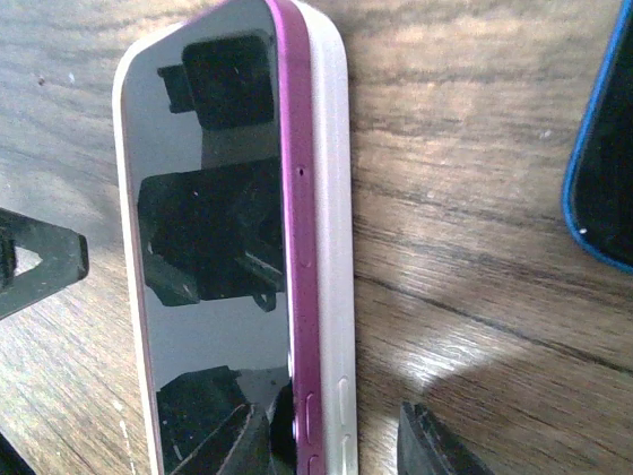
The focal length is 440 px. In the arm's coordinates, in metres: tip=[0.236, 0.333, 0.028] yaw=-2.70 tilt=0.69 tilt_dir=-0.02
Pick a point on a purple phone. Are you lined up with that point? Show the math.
Purple phone: pixel (213, 98)
Going straight down, the gripper lands at: (332, 430)
Gap right in the image: about -0.028 m
Gap up in the image: about 0.072 m
Image right, in the arm's axes = (cos(yaw), sin(yaw)) = (cos(-2.70), sin(-2.70)) = (-0.904, -0.427)
Image up, in the arm's axes = (-sin(yaw), cos(yaw)) = (0.427, -0.904)
Move = gap right * image right + gap up * image up = -0.028 * (-0.904, -0.427) + 0.072 * (0.427, -0.904) = (0.056, -0.053) m
New position = tip + move = (0.236, 0.333) + (0.056, -0.053) = (0.292, 0.280) m
Distance to move = sqrt(0.056^2 + (-0.053)^2) = 0.077 m
Lined up (within 0.02 m)? 0.077 >= 0.02, so no
